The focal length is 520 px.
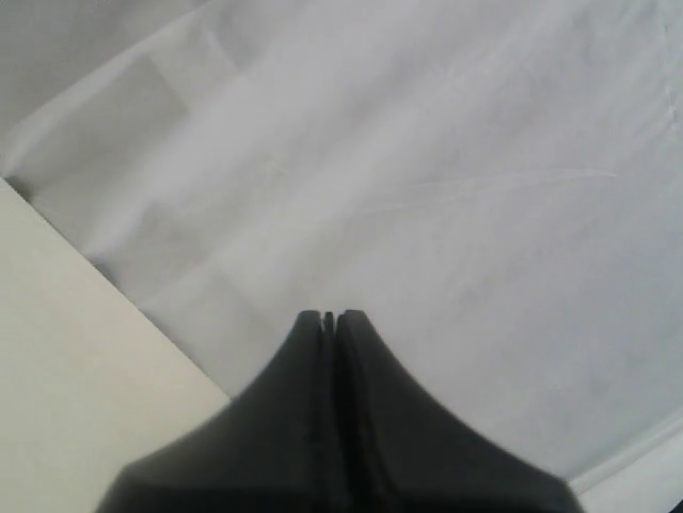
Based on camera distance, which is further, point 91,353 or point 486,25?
point 486,25

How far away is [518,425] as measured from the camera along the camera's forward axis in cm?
88.5

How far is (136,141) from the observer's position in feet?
2.019

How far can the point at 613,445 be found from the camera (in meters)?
0.939

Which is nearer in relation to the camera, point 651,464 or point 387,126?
point 387,126

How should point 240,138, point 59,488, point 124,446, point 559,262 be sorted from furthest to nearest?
point 559,262, point 240,138, point 124,446, point 59,488

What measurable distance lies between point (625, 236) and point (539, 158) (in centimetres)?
20.0

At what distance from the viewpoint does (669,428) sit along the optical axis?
937 mm

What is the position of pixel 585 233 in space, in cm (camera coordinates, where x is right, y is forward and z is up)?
(36.4, 78.4, -0.1)

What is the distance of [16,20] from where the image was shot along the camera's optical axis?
0.549 metres

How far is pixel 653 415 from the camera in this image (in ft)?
3.051

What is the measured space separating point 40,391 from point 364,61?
0.482 meters

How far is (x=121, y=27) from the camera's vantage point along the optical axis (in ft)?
1.858

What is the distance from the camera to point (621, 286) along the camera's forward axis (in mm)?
828

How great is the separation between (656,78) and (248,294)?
2.069 ft

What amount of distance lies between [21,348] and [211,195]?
271 mm

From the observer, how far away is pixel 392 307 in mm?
767

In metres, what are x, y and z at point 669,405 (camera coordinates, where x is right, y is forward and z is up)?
(0.579, 0.929, -0.303)

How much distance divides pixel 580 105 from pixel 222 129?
18.69 inches

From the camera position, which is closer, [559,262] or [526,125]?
[526,125]

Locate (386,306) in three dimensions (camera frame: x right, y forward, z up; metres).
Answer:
(0.069, 0.765, -0.107)

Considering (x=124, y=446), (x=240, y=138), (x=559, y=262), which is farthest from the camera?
(x=559, y=262)

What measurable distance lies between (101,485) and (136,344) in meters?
0.210
